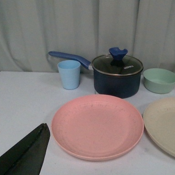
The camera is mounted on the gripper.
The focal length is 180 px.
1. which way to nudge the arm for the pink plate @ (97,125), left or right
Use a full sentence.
To grasp the pink plate @ (97,125), the jaws have to slide left.
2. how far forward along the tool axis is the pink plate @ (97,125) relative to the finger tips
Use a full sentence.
Moving straight along its axis, the tool tip reaches the level of the pink plate @ (97,125) after 27.8cm.
